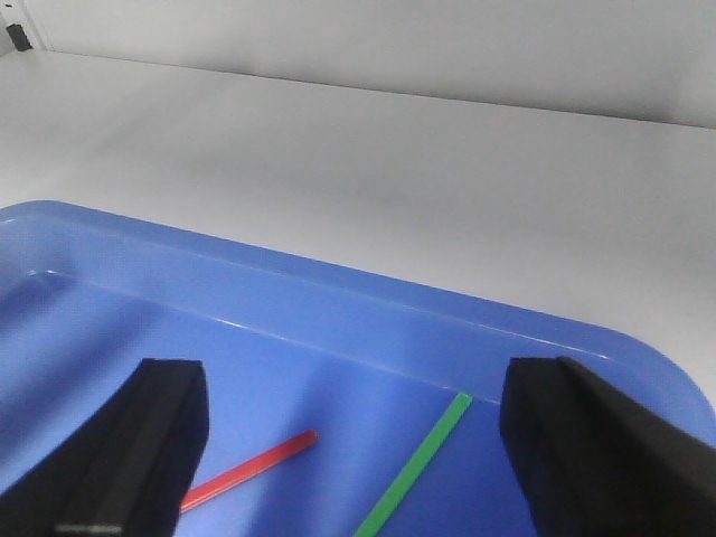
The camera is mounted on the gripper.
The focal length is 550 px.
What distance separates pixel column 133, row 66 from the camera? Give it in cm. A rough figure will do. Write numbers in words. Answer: Forty-seven centimetres
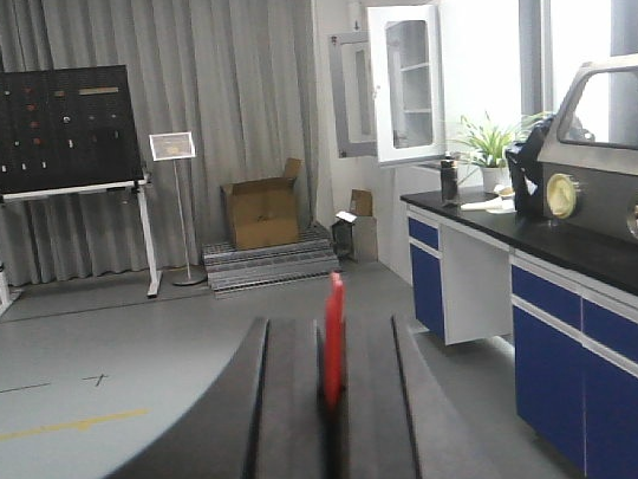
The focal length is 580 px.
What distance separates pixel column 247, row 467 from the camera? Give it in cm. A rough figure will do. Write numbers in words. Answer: Seven centimetres
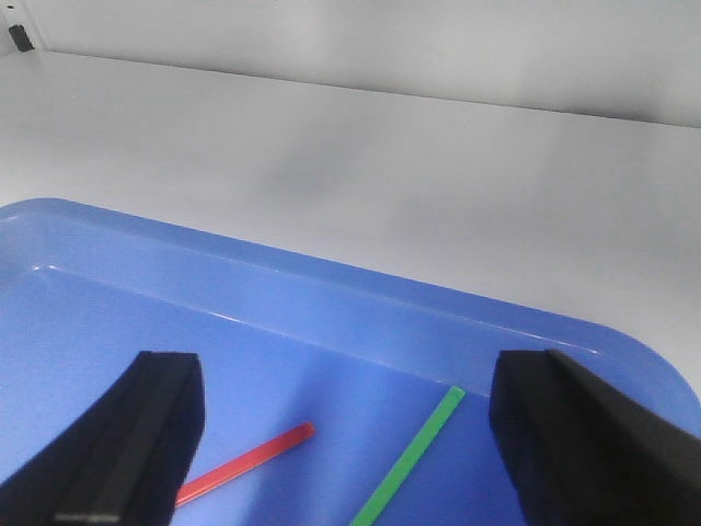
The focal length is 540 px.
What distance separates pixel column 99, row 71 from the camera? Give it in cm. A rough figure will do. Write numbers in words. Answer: Forty-seven centimetres
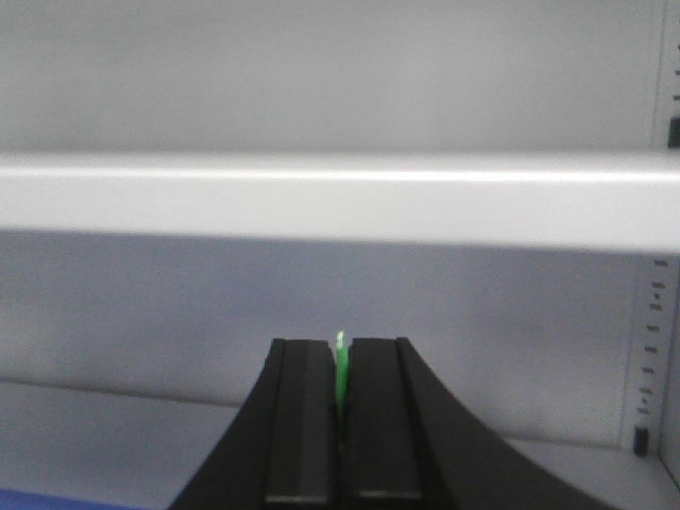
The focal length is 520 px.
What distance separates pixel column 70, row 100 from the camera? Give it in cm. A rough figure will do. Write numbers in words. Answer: Fifty-four centimetres
